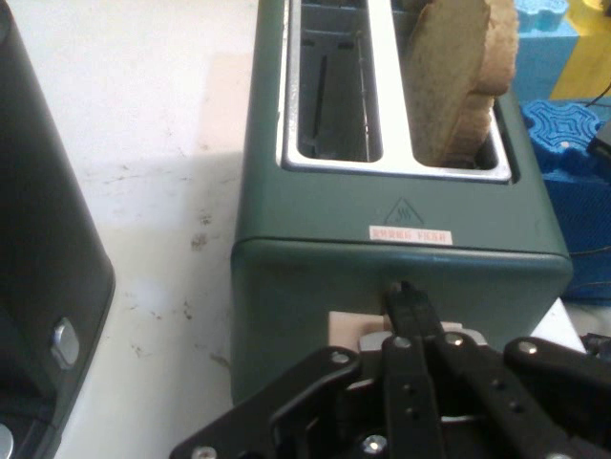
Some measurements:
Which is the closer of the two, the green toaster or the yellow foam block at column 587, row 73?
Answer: The green toaster
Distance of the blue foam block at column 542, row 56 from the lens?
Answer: 115.6 centimeters
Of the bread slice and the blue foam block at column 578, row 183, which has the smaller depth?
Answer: The bread slice
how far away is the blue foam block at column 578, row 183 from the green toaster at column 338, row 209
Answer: 75.9 centimeters
